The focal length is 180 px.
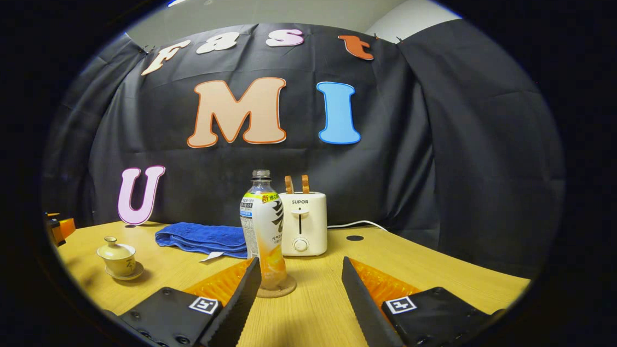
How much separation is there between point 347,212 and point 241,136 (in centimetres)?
43.6

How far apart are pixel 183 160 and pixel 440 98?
0.95 metres

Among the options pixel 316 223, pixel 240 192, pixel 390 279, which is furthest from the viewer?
pixel 240 192

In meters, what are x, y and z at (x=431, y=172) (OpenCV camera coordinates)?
(0.442, -0.014, 0.522)

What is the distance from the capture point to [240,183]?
52.2 centimetres

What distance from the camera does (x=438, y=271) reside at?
183 millimetres

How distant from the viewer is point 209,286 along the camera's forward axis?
0.07m

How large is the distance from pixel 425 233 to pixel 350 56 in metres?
0.87

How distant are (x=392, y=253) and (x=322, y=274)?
0.549 feet

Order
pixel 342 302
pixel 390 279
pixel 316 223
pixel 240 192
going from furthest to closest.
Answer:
pixel 240 192 > pixel 316 223 > pixel 342 302 > pixel 390 279

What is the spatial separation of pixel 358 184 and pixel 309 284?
1.356 feet

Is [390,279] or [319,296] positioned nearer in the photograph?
[390,279]

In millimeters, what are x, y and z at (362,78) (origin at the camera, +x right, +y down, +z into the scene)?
(221, -444, 597)

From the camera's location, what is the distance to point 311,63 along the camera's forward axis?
57.3 centimetres

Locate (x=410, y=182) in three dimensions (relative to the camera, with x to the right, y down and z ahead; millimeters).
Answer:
(358, 30, 542)

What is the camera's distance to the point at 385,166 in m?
0.57

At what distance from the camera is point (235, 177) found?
1.700 ft

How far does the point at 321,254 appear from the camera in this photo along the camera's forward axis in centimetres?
30.0

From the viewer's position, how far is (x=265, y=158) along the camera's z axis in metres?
0.53

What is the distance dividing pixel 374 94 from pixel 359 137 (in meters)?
0.23

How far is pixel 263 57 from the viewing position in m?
0.55

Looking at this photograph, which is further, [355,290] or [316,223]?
[316,223]

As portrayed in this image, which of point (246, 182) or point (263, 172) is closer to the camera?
point (263, 172)
